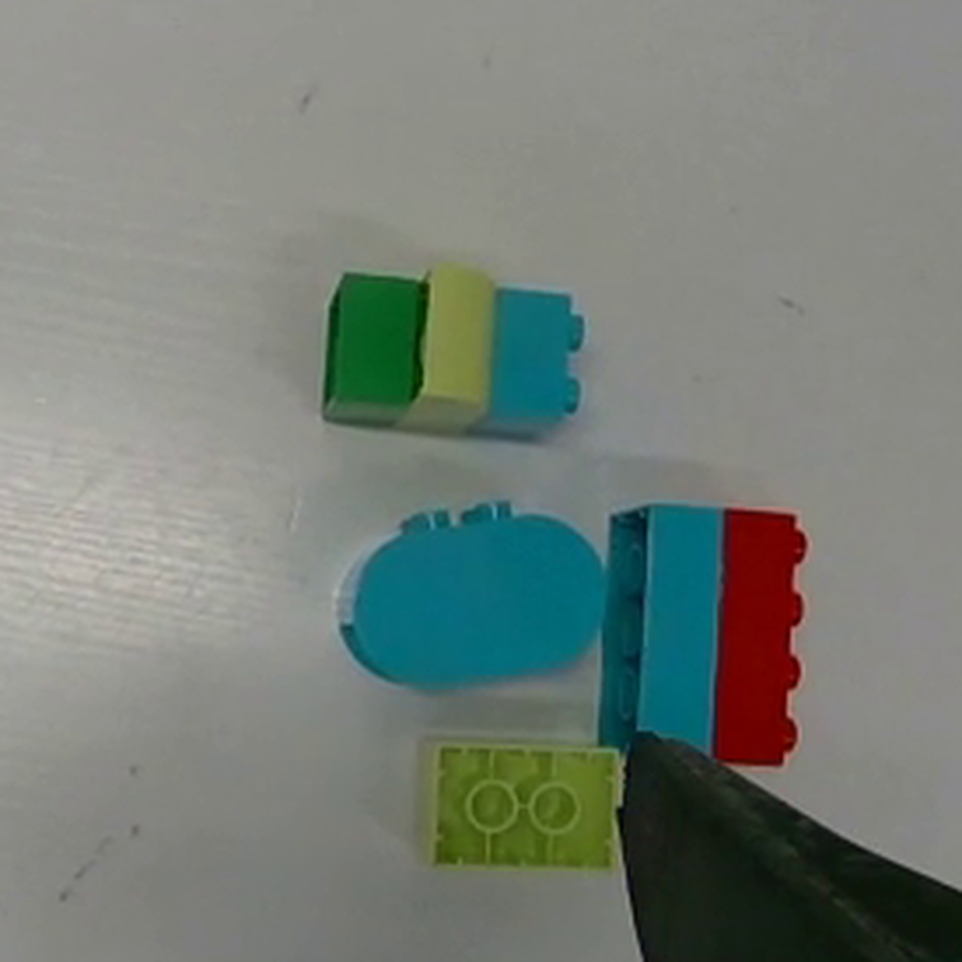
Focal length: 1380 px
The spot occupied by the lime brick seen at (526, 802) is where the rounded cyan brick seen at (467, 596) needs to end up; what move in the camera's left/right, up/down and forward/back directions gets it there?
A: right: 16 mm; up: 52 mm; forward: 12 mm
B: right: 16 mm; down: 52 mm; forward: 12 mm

B

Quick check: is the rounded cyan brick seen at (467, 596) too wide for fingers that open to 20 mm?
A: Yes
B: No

A

